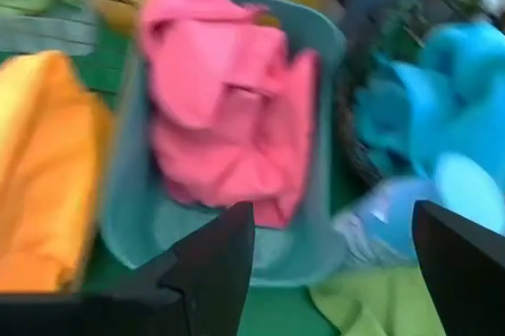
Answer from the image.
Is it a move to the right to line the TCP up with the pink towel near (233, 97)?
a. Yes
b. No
b. No

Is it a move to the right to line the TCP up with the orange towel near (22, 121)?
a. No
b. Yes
a. No

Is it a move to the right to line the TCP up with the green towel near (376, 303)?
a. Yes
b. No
a. Yes

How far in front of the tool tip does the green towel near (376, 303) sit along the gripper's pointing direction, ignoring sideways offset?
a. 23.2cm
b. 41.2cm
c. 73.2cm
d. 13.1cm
a. 23.2cm

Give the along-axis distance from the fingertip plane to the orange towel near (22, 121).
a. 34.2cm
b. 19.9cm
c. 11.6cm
b. 19.9cm

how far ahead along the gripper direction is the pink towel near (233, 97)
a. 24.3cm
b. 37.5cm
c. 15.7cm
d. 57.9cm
a. 24.3cm

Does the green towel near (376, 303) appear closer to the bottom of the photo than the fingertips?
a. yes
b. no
a. yes

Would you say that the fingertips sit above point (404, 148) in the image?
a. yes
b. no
b. no

